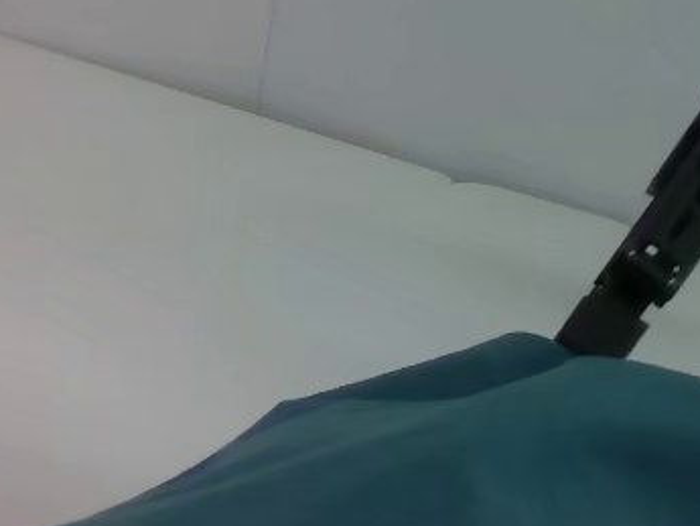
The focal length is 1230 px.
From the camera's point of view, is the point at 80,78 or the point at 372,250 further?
the point at 80,78

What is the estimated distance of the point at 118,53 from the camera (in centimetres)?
104.2

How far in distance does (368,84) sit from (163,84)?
0.200 meters

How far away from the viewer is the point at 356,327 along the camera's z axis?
1.756 feet

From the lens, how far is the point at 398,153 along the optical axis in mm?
902

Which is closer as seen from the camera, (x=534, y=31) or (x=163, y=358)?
(x=163, y=358)

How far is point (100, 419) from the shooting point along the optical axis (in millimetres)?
417

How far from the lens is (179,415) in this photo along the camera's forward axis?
42.8 centimetres

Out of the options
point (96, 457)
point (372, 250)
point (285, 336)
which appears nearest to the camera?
point (96, 457)

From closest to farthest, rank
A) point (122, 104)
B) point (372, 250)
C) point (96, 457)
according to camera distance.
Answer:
1. point (96, 457)
2. point (372, 250)
3. point (122, 104)

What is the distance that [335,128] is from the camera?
0.931 m

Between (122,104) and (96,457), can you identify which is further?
(122,104)

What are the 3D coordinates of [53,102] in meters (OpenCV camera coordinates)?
(-0.210, -0.115, 0.891)

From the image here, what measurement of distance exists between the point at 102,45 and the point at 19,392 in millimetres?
670

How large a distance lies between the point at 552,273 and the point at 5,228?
282mm

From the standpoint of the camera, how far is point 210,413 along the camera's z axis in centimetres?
43.3

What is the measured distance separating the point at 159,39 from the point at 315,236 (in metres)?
0.416

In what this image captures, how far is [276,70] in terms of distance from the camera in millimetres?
956

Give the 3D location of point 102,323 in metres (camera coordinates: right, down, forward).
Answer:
(-0.097, 0.024, 0.497)

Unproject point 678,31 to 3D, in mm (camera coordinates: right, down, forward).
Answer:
(208, -147, 768)

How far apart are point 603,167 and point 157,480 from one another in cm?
50.2

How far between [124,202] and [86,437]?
0.933 feet

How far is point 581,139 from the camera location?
81.9 cm
